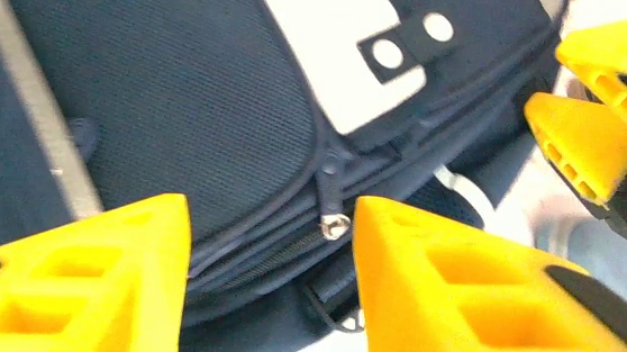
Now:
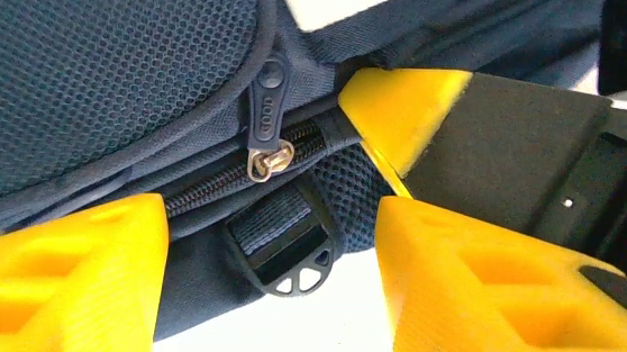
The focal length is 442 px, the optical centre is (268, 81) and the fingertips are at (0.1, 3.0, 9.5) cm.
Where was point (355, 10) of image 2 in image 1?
[371, 118]
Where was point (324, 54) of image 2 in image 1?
[358, 148]
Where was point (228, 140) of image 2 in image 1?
[309, 209]
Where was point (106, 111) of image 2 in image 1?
[233, 190]
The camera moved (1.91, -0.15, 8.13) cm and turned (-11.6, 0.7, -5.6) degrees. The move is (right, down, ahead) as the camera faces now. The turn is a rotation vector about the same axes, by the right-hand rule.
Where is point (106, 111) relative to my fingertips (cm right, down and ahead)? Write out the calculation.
Same point in image 1: (233, 190)
Lens distortion: small
Without the rotation = (233, 190) rotated by (11.6, -0.7, 5.6) degrees = (223, 95)
Disparity in x = 223 - 106 = 117 px
Pixels from centre = 223 - 268 = -45 px
Depth = (focal length · move right - pixels from centre · move ahead) / disparity = (442 · 1.91 - (-45) · 8.13) / 117 = (844.22 - (-365.85)) / 117 = 1210.07 / 117 = 10.3 cm
Right of the camera = (x - centre x) · depth / focal length = (106 - 268) · 10.3 / 442 = -3.8 cm
Down from the camera = (y - centre y) · depth / focal length = (111 - 81) · 10.3 / 442 = 0.7 cm
Offset = (right, down, depth) - fingertips = (-3.8, 0.7, 10.3) - (0.1, 3.0, 9.5) = (-3.9, -2.3, 0.8) cm
Between the fingers? no
